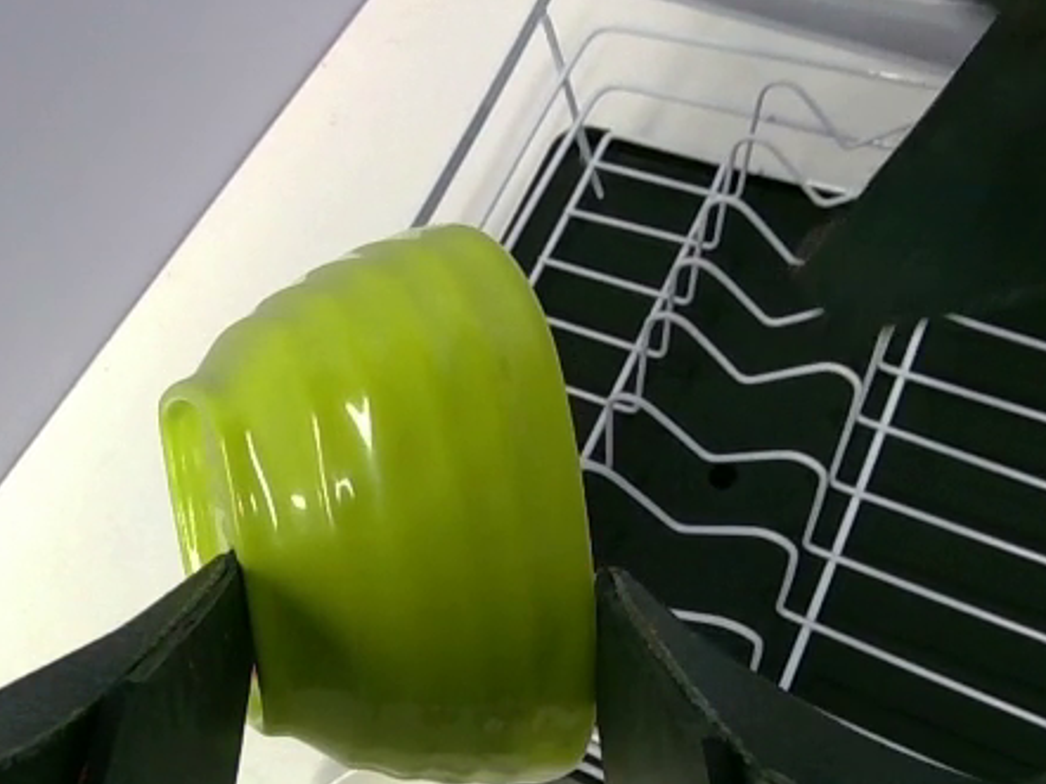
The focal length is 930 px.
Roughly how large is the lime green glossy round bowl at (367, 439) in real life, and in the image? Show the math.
Physical size ~ 8.5 cm
Edge pixels: (334, 263), (431, 777)
Apparent size = sqrt((431 - 334)**2 + (777 - 263)**2) = 523 px
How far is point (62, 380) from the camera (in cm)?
53.9
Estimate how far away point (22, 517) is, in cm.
52.2
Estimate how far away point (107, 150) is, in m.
0.497
